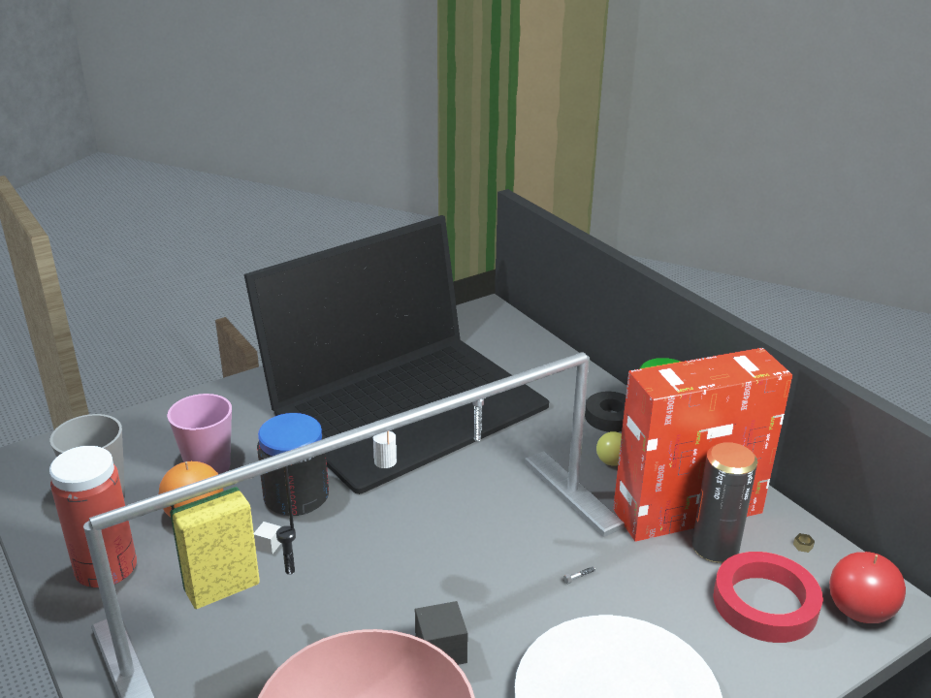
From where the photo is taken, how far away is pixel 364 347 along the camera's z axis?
1.399m

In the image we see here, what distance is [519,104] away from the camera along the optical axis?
9.505 ft

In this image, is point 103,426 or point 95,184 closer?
point 103,426

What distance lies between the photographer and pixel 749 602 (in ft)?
3.482

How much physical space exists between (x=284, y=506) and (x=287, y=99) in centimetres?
333.6

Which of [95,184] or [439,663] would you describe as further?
[95,184]

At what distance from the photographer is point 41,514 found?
117.1 centimetres

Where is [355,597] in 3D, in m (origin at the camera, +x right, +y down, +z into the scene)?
(-0.118, 0.266, 1.062)

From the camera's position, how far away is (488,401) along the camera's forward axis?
1358mm

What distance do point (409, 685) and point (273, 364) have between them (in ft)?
1.727

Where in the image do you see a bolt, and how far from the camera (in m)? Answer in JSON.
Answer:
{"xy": [286, 539], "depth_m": 0.976}

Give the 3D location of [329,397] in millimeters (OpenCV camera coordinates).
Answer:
(-186, 67, 1360)

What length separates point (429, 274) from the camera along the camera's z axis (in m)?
1.436

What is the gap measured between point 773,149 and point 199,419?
2.742 metres

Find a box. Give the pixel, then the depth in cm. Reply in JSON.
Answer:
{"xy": [688, 428], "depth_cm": 107.4}

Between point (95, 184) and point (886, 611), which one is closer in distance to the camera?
point (886, 611)

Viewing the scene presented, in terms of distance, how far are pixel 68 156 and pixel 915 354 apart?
3719mm

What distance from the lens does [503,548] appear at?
1129 millimetres

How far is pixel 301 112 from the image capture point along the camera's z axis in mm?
4211
